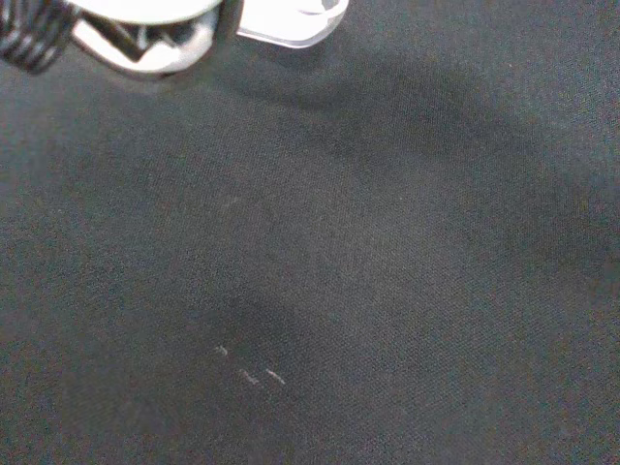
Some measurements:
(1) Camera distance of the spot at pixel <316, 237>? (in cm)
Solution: Estimated at 17.1 centimeters.
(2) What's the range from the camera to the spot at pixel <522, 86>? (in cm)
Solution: The camera is 20.7 centimeters from the spot at pixel <522, 86>.
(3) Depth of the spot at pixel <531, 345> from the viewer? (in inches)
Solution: 6.6 inches, roughly.
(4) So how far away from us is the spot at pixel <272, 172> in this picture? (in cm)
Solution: Estimated at 17.8 centimeters.
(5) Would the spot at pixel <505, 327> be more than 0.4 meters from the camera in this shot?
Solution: no
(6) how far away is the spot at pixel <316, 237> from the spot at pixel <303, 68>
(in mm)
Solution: They're about 61 millimeters apart.
